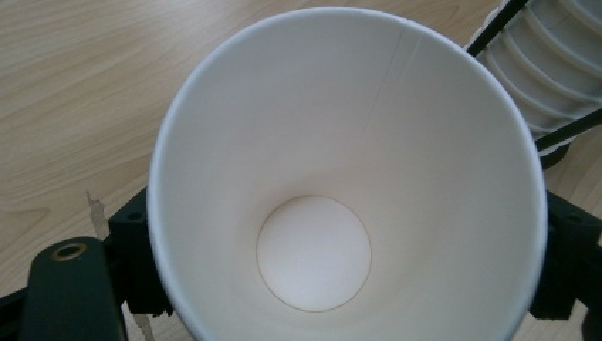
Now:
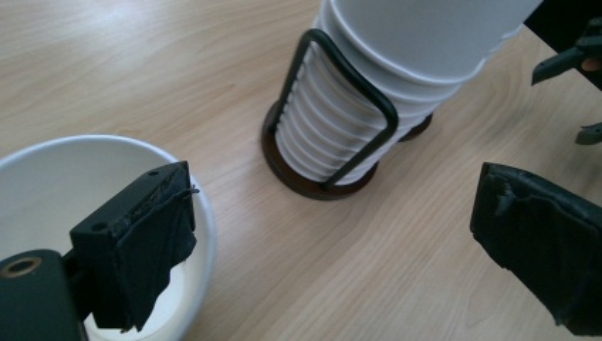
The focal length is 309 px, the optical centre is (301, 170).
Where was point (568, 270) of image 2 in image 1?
on the gripper
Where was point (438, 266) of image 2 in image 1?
out of view
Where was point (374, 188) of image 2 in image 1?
[562, 167]
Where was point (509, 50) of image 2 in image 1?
out of view
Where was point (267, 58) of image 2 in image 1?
[415, 16]
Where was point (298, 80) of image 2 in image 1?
[533, 7]
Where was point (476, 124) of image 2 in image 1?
out of view
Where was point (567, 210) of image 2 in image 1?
on the gripper
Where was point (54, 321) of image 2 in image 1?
on the gripper
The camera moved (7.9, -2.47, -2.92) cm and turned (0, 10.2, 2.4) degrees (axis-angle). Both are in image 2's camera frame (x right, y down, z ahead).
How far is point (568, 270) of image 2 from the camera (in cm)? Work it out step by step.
In image 1: it moves with the camera, so can't triangulate
Depth by eye ≈ 6.5 cm
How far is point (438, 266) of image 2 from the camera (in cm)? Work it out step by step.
In image 1: out of view, so can't triangulate
Depth by eye ≈ 25.9 cm
